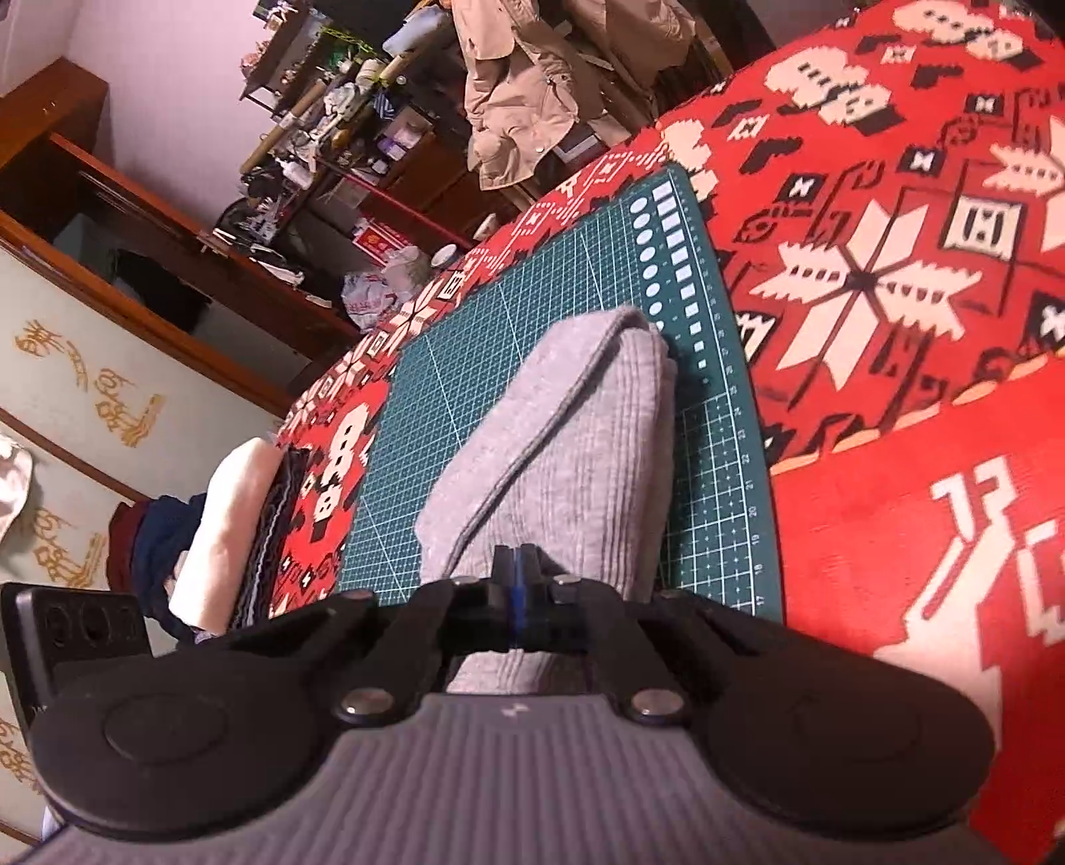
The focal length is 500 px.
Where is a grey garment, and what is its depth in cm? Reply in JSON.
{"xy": [573, 433], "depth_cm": 16.5}
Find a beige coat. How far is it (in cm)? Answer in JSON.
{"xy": [526, 87], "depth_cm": 76.0}
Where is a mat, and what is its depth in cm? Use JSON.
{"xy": [719, 433], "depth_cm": 17.0}
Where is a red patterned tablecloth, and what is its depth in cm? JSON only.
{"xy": [899, 267], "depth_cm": 13.6}
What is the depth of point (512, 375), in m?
0.295
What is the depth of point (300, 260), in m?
2.242
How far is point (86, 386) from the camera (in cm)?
139.1
